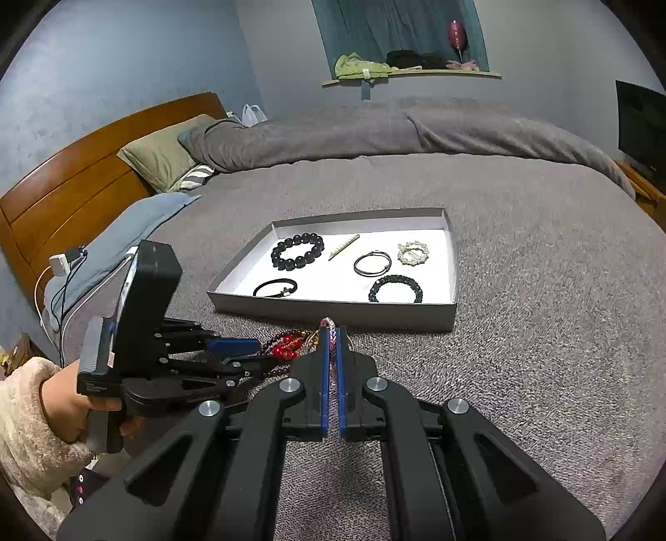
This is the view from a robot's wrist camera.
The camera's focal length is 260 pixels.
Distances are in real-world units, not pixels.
Measured point to point, the spot at (339, 205) and the spot at (286, 269) are 208 mm apart.
Comparing the spot at (443, 93) and the spot at (501, 125), the smaller distance from the camera belongs to the spot at (501, 125).
The spot at (286, 269) appears at a camera distance of 367 mm.
